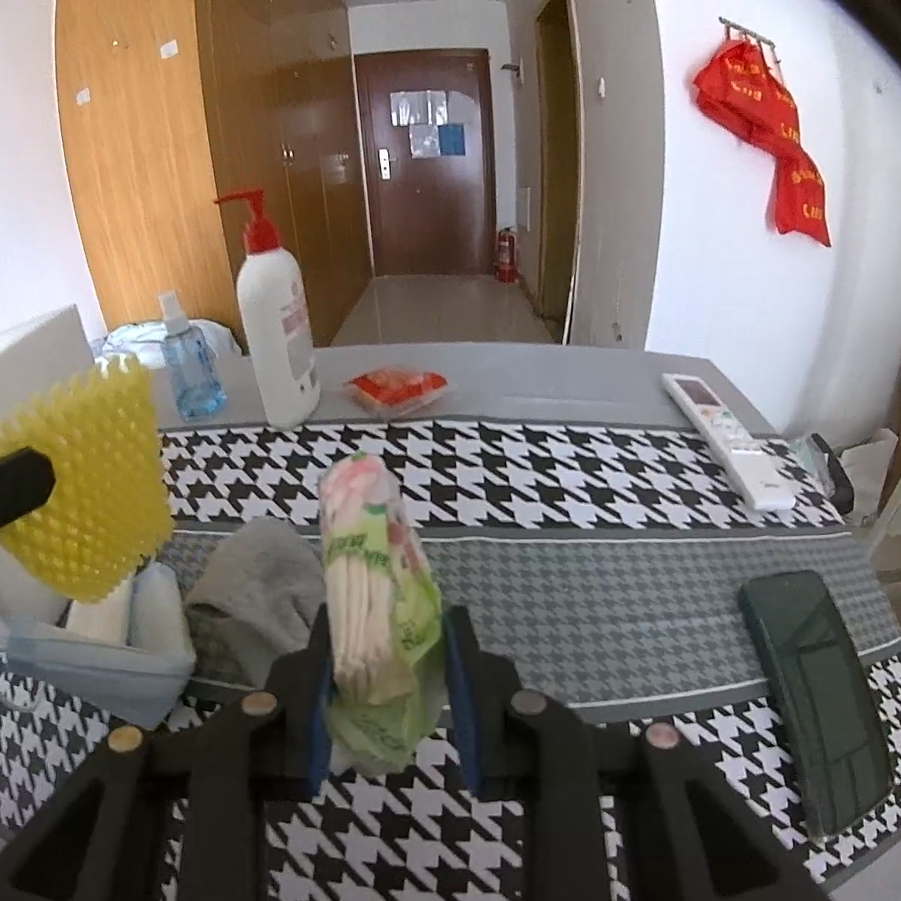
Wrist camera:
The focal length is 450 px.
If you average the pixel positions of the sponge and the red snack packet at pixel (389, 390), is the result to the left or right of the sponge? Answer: right
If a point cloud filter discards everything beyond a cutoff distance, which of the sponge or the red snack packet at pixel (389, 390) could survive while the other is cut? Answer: the sponge
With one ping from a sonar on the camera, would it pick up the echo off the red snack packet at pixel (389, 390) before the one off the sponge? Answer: no
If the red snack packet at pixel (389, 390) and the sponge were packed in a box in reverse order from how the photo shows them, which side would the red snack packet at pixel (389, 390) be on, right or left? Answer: left
